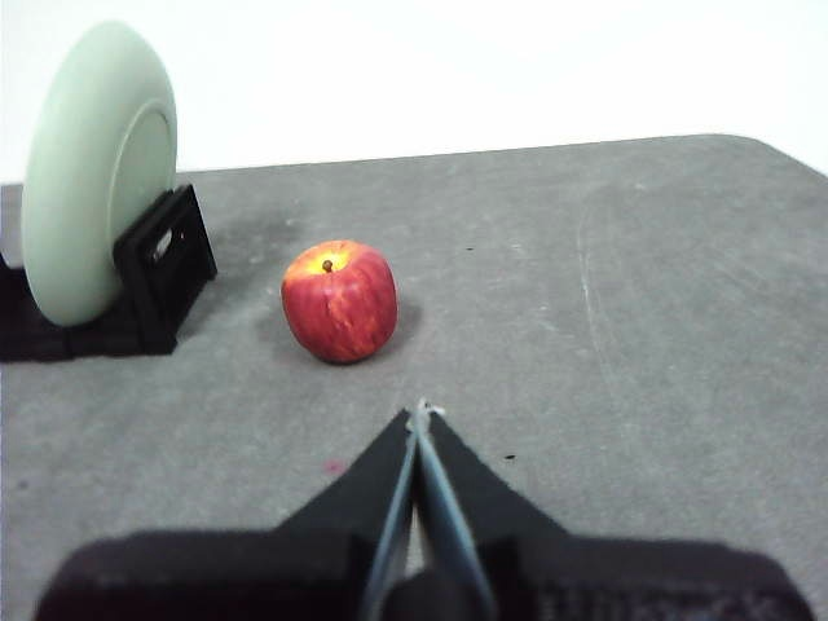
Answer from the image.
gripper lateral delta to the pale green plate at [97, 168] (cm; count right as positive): -18.0
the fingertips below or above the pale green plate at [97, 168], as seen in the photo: below
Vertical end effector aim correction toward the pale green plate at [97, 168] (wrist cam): up
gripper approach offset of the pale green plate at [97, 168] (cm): 22.5
